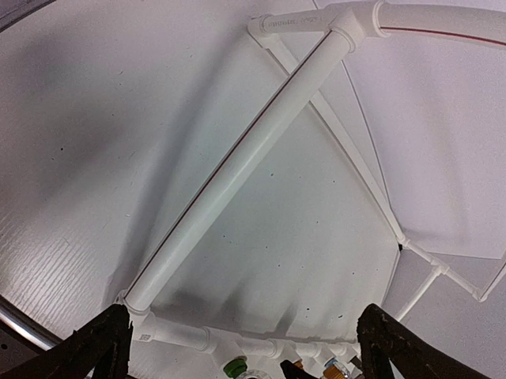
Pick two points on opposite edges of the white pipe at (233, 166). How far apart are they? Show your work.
True size ≈ 2.3 cm
Opposite edges: (223, 159), (247, 178)
Size in pixels = sqrt((247 - 223)^2 + (178 - 159)^2) = 31 px
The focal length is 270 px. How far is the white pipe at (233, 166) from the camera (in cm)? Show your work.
Distance = focal length * true size / size in pixels = 270 * 2.3 / 31 = 20.0 cm
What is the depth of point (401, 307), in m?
0.777
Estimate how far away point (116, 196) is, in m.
0.240
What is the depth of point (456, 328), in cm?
61.0
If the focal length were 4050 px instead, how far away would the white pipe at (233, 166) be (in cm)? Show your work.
Distance = focal length * true size / size in pixels = 4050 * 2.3 / 31 = 300.5 cm
